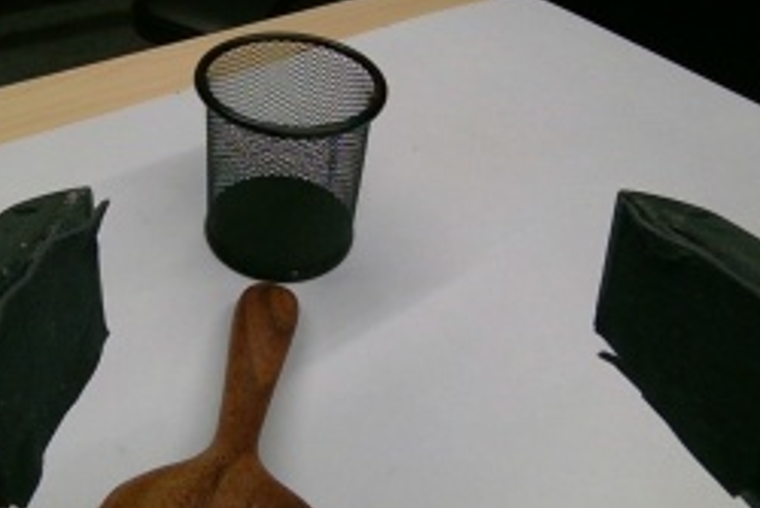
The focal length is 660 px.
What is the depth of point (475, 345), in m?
0.33
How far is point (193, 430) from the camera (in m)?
0.28
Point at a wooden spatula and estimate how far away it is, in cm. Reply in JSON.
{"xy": [226, 503], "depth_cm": 21.7}
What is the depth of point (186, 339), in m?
0.32
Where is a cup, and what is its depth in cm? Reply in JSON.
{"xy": [290, 150], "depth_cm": 28.9}
